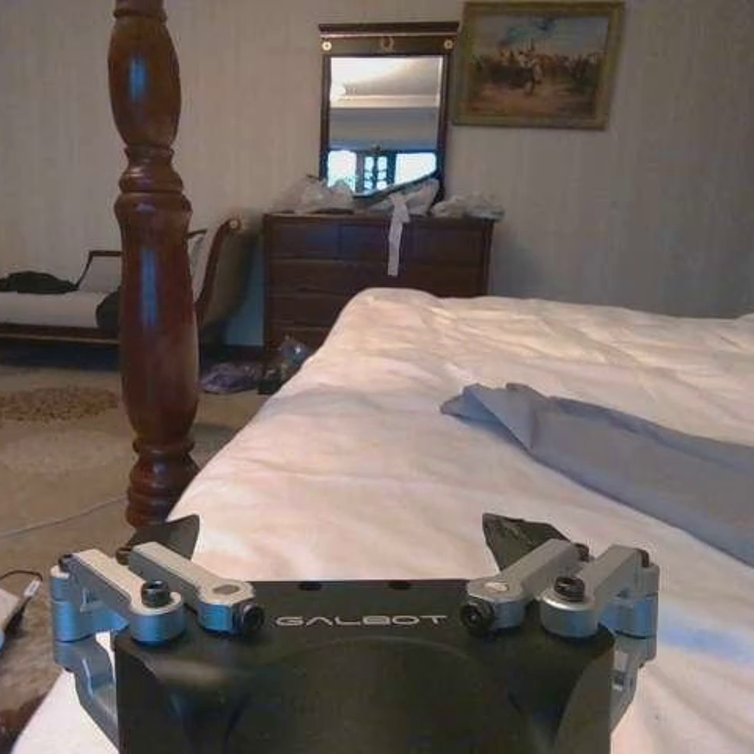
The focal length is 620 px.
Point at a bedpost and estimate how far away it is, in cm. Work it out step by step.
Pixel: (154, 267)
Edges: (121, 265), (189, 262)
Size in the image = sqrt((189 - 121)^2 + (265 - 262)^2) = 68 px
Actual size: about 7.8 cm
Depth = focal length * actual size / size in the image = 620 * 7.8 / 68 = 71.1 cm
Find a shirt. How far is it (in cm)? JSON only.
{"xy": [660, 470], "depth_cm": 44.6}
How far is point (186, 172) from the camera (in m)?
3.673
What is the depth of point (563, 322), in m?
1.332
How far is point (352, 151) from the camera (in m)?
3.491
